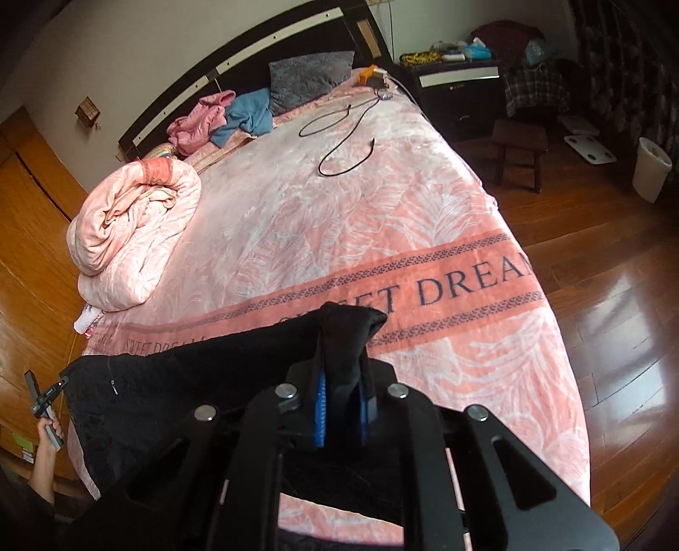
lens-to-spot at pixel x=200, y=293 distance: 54.7 cm.
the spot at pixel x=276, y=310 depth estimate: 42.6 cm.
the spot at pixel x=148, y=232 camera distance: 69.2 cm.
nearest to cam (the spot at pixel x=212, y=248|the spot at pixel x=488, y=450): The spot at pixel x=488, y=450.
the spot at pixel x=491, y=81 minus the spot at pixel x=305, y=235 depth: 40.7 cm.
straight-line distance the spot at pixel x=148, y=232 to the spot at pixel x=488, y=450: 96.1 cm.
